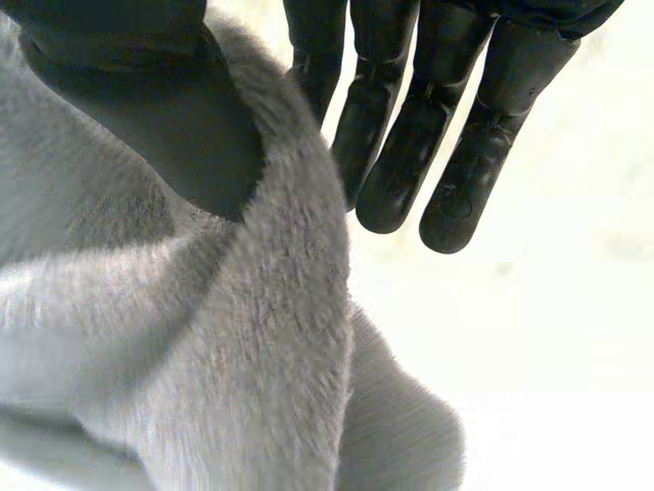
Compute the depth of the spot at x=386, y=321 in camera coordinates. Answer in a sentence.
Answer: The spot at x=386, y=321 is at a depth of 54.2 cm.
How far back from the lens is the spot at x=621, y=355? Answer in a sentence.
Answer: The estimated depth of the spot at x=621, y=355 from the camera is 55.4 cm.
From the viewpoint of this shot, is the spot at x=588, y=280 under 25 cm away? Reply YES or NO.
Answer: NO
